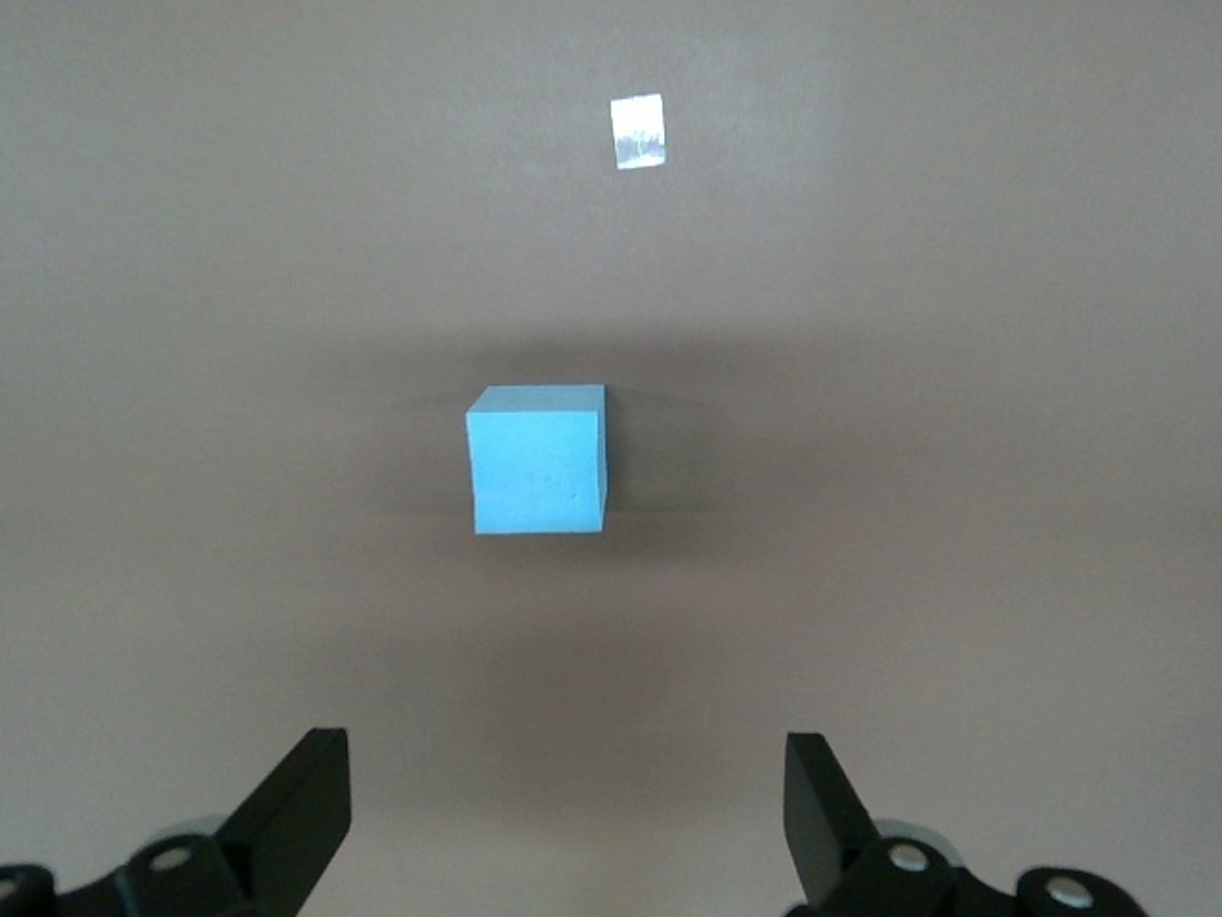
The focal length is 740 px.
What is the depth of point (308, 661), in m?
0.441
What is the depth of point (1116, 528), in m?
0.410
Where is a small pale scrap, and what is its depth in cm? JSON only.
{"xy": [638, 125], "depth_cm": 35.0}
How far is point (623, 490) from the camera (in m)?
0.407
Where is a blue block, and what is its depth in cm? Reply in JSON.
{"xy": [537, 438], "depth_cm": 33.7}
